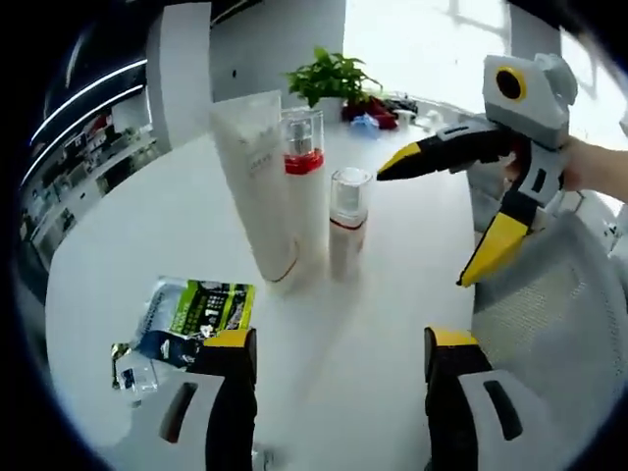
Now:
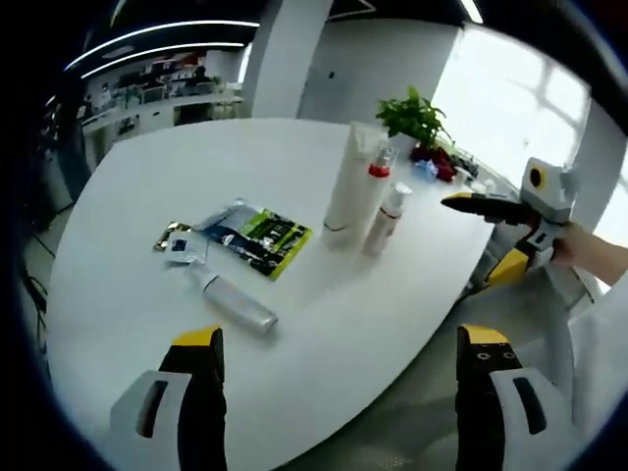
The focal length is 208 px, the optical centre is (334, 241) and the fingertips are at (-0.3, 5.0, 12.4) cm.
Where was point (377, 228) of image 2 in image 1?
[339, 247]
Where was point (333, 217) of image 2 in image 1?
[266, 265]
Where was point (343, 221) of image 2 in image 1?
[286, 261]
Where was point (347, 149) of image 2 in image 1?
[225, 157]
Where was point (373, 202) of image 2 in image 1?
[315, 208]
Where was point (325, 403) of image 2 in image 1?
out of view
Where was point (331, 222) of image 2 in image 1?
[268, 272]
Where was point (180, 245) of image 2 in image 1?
[129, 378]
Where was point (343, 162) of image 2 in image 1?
[230, 181]
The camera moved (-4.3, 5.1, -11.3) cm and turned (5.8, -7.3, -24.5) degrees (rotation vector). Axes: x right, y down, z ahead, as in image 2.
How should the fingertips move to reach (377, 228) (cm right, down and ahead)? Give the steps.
In image 1: (339, 247)
Lens distortion: small
Without the rotation = (339, 247) rotated by (-5.8, 7.3, 24.5) degrees = (358, 275)
Parallax in y = 275 - 228 = 47 px
Pixels from centre = 275 - 241 = 34 px
Depth = (focal length * move down - pixels from centre * move ahead) / parallax = (208 * 5.1 - 34 * (-11.3)) / 47 = (1060.8 - (-384.2)) / 47 = 1445 / 47 = 30.7 cm
Right of the camera ≈ 6.5 cm
Down from the camera ≈ -2.0 cm
From the fingertips = (right, down, depth) - fingertips = (6.5, -2.0, 30.7) - (-0.3, 5.0, 12.4) = (6.8, -7.0, 18.3) cm
Between the fingers? no
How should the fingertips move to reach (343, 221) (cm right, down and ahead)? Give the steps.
In image 1: (286, 261)
Lens distortion: small
Without the rotation = (286, 261) rotated by (-5.8, 7.3, 24.5) degrees = (304, 265)
Parallax in y = 265 - 221 = 44 px
Pixels from centre = 265 - 241 = 24 px
Depth = (focal length * move down - pixels from centre * move ahead) / parallax = (208 * 5.1 - 24 * (-11.3)) / 44 = (1060.8 - (-271.2)) / 44 = 1332 / 44 = 30.3 cm
Right of the camera = (x - centre x) * depth / focal length = (343 - 334) * 30.3 / 208 = 1.3 cm
Down from the camera = (y - centre y) * depth / focal length = (221 - 241) * 30.3 / 208 = -2.9 cm
From the fingertips = (right, down, depth) - fingertips = (1.3, -2.9, 30.3) - (-0.3, 5.0, 12.4) = (1.6, -7.9, 17.9) cm
Between the fingers? no
